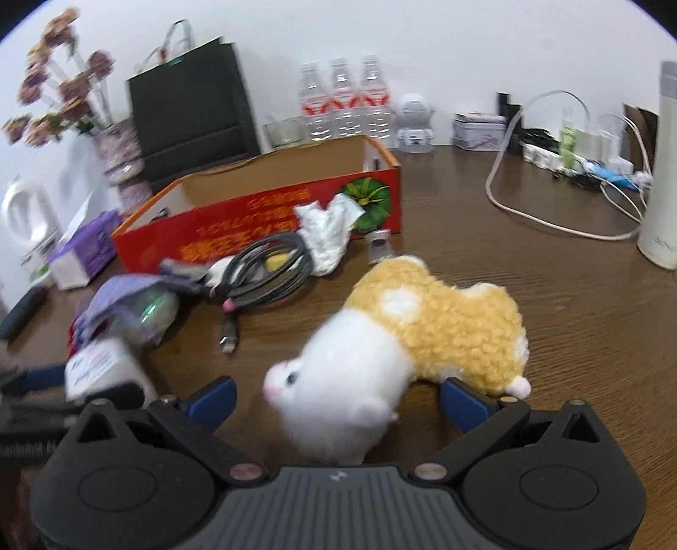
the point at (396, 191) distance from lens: 28.8 cm
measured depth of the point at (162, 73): 44.4 cm
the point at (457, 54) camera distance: 50.2 cm
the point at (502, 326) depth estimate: 13.7 cm
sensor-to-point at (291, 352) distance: 21.4 cm
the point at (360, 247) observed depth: 30.6 cm
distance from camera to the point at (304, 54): 52.2 cm
